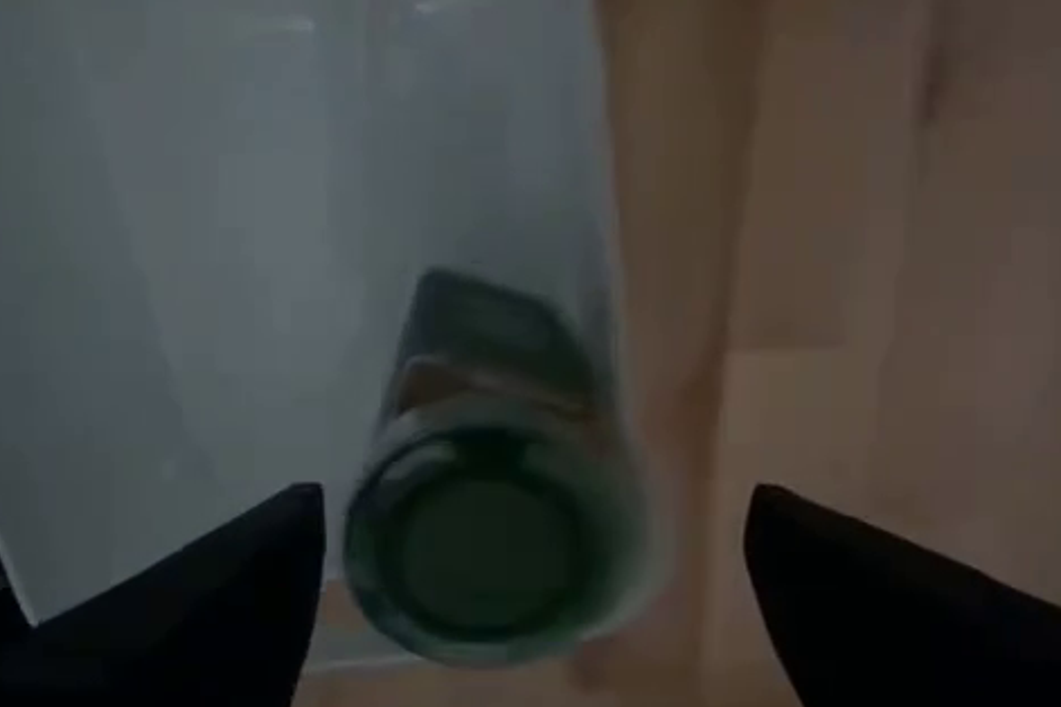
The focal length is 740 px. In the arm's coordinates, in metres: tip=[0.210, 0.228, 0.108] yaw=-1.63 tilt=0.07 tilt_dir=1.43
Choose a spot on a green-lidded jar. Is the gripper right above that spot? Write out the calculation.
Green-lidded jar: pixel (483, 537)
Going straight down, the gripper lands at: (547, 501)
Gap right in the image ≈ -0.010 m
Gap up in the image ≈ -0.006 m
Image right, in the arm's axes = (cos(yaw), sin(yaw)) = (cos(-1.63), sin(-1.63)) = (-0.059, -0.998)
Image up, in the arm's axes = (-sin(yaw), cos(yaw)) = (0.998, -0.059)
Move = gap right × image right + gap up × image up = -0.010 × (-0.059, -0.998) + (-0.006) × (0.998, -0.059) = (-0.005, 0.010) m
New position = tip + move = (0.210, 0.228) + (-0.005, 0.010) = (0.205, 0.238) m
Length of the move = √((-0.005)² + 0.010²) = 0.011 m
Lined up (within 0.02 m)? 0.011 < 0.02, so yes
